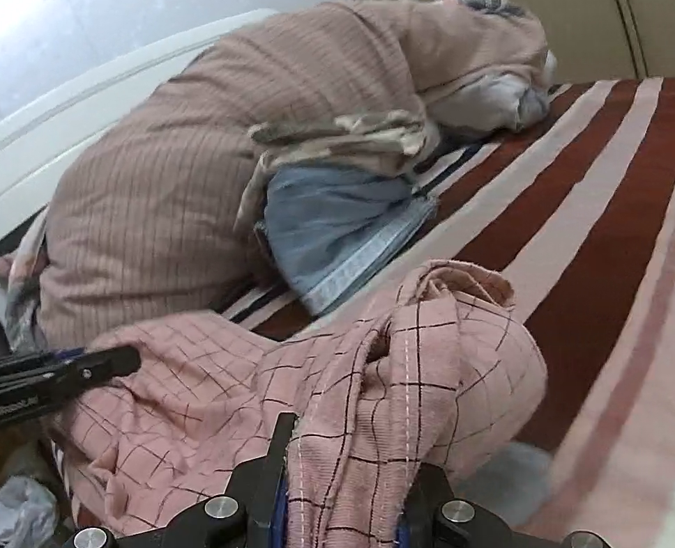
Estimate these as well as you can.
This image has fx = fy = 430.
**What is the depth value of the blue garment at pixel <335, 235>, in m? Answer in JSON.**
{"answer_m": 0.48}

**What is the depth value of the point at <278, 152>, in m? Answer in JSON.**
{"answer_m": 0.45}

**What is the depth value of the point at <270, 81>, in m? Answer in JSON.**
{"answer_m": 0.57}

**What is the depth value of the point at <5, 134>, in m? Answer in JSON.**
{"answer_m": 0.95}

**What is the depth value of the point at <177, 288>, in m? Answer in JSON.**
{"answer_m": 0.52}

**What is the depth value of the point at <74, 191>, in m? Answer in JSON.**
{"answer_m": 0.49}

